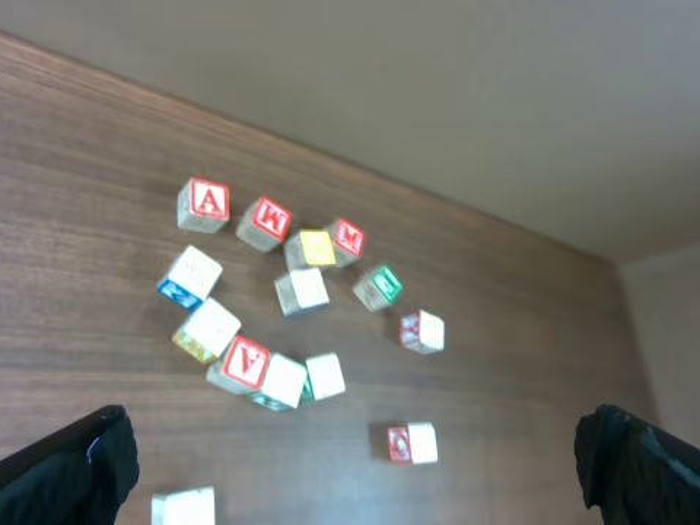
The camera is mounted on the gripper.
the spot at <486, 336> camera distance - 22 inches
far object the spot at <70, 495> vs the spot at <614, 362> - the spot at <614, 362>
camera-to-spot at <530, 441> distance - 21 inches
